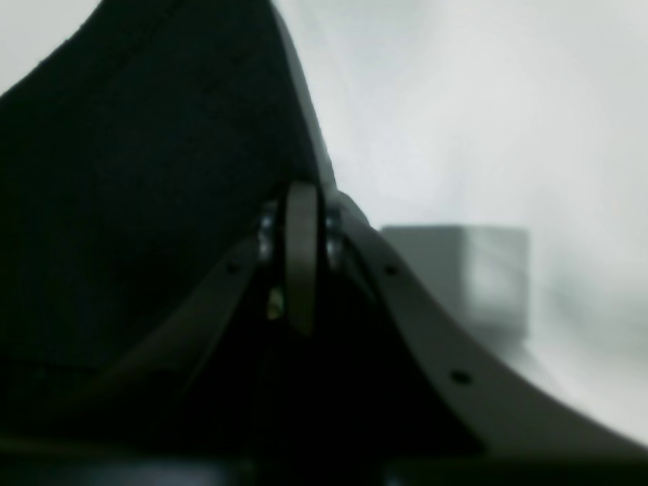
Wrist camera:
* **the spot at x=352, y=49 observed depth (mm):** 149
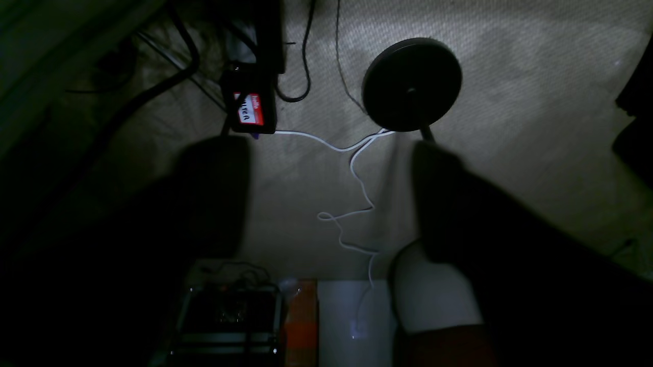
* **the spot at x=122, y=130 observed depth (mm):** 747
